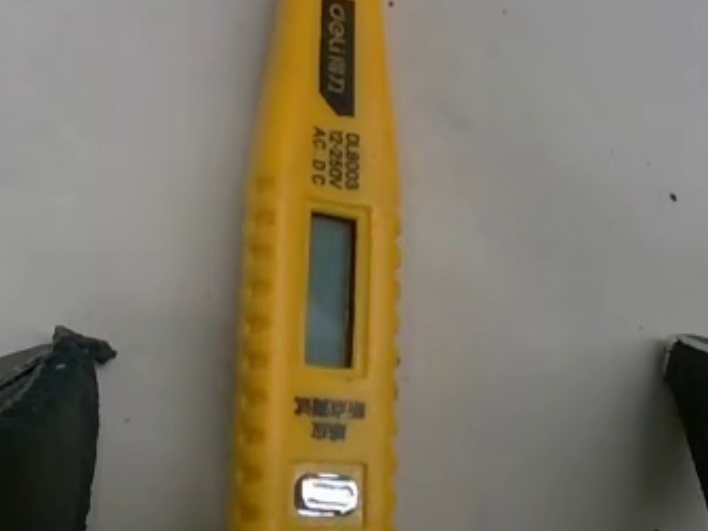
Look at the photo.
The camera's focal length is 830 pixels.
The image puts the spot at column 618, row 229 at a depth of 10.7cm.
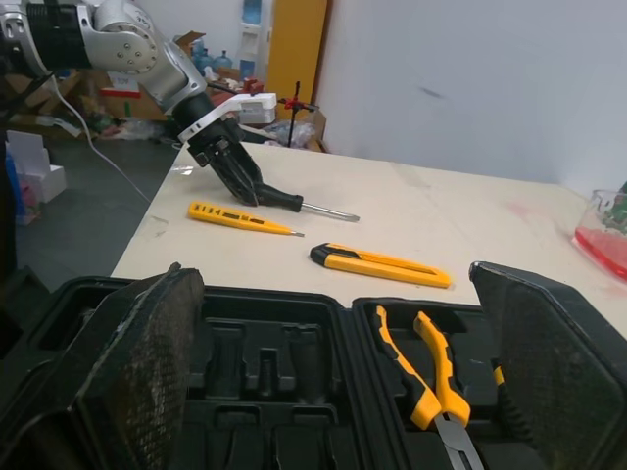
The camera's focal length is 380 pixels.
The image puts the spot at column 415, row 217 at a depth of 52.9cm.
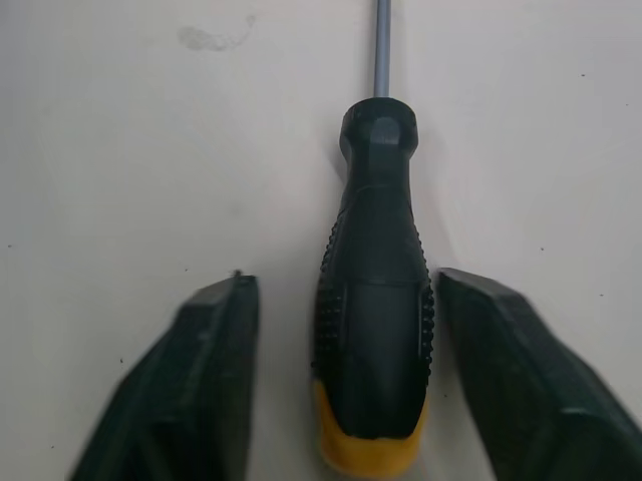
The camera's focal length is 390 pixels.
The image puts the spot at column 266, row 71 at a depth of 12.4cm.
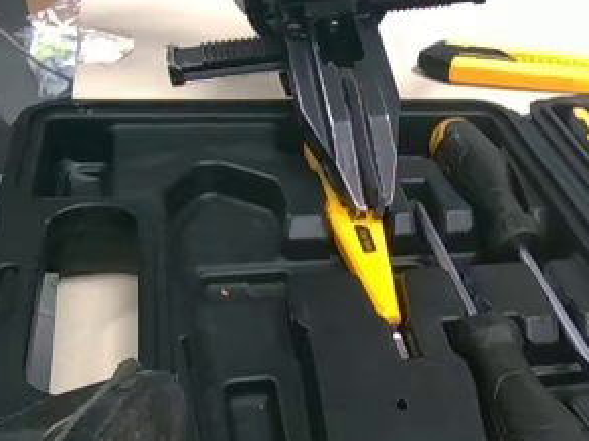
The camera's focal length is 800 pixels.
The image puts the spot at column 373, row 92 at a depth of 28.1cm.
